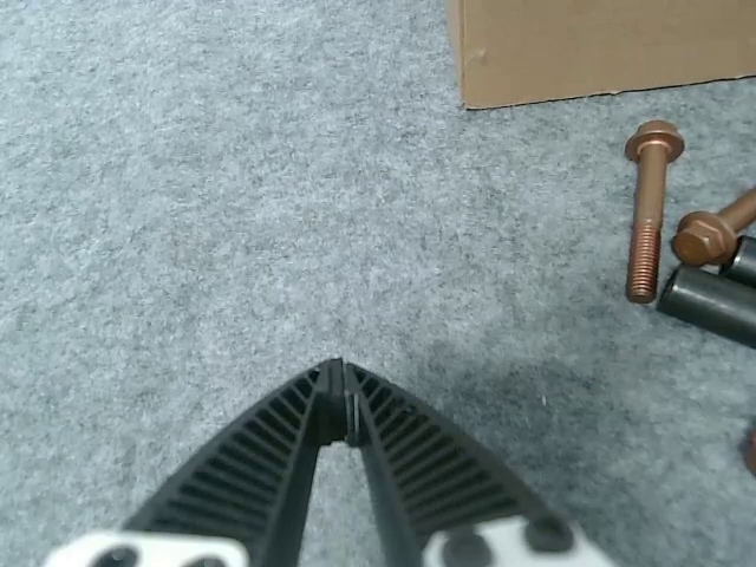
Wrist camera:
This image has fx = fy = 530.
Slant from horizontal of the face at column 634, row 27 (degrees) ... 89 deg
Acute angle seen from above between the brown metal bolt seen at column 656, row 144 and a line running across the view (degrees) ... 69 deg
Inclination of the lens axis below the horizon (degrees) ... 59 deg
